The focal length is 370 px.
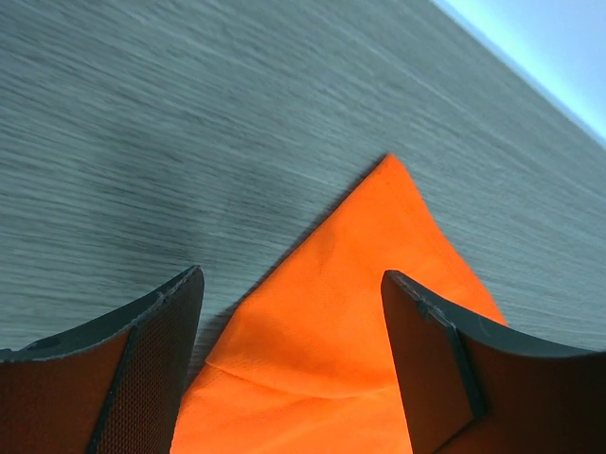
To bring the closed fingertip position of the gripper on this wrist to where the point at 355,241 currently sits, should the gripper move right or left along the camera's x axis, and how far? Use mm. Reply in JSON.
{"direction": "right", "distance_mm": 30}

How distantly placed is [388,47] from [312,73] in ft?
0.159

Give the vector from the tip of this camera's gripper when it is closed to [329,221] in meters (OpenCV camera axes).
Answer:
(0.016, -0.022, 0.037)

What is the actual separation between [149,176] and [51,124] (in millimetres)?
36

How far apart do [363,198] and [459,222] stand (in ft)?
0.273

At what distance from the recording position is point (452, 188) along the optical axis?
0.229 metres

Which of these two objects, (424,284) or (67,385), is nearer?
(67,385)

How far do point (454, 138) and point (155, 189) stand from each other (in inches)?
6.76

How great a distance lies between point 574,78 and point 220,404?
304 mm

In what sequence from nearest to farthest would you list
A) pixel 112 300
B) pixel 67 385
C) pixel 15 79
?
1. pixel 67 385
2. pixel 15 79
3. pixel 112 300

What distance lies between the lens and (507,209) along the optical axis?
0.259 metres

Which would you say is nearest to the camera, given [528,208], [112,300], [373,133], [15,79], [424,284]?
[15,79]

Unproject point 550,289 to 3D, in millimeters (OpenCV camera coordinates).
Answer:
(205, 51, 306)

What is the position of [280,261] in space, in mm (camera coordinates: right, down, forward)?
(-11, 16, 179)

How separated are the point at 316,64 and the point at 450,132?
97 mm

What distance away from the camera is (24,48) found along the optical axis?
121mm

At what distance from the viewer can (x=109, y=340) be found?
0.076m

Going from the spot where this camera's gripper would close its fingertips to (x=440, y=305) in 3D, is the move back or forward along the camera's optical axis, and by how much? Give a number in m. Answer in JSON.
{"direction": "back", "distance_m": 0.048}

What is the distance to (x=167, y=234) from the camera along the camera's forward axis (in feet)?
0.496

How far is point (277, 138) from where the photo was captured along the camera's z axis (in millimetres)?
168

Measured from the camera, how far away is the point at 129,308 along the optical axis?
0.100 metres

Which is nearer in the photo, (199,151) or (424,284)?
(199,151)

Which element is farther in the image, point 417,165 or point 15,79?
point 417,165

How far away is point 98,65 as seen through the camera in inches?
5.17

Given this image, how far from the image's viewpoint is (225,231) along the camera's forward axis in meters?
0.163

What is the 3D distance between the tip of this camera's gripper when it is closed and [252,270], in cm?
3.1

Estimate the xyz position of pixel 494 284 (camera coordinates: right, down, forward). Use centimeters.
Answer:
(13.7, 4.0, 26.6)
